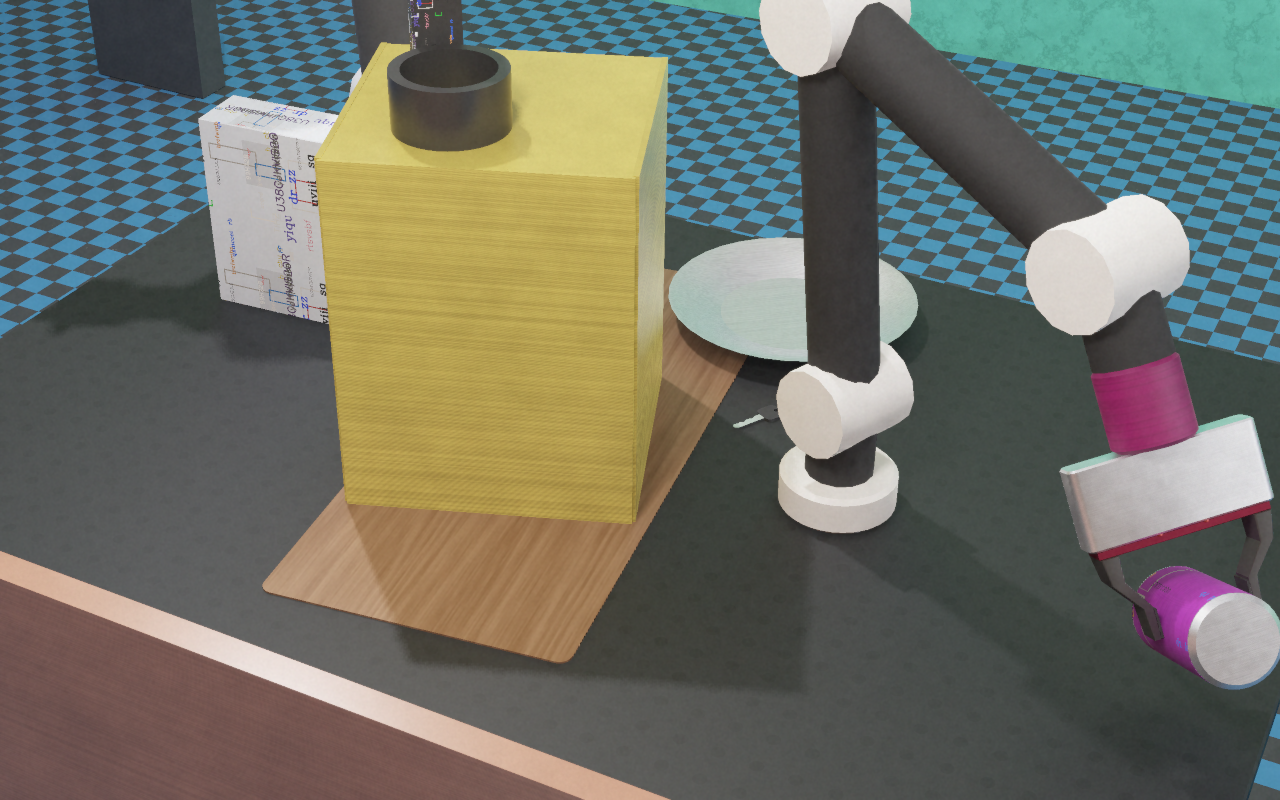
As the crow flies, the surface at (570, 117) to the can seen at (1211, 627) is 0.62 metres.
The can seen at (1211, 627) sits 1.26 metres from the camera.
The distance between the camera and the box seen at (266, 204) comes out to 1.79 metres.
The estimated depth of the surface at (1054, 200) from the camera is 1.29 metres.
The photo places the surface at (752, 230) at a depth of 3.82 metres.
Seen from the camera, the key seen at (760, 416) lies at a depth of 1.71 metres.
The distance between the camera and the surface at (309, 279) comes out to 1.82 metres.
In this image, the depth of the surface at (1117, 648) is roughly 1.45 metres.
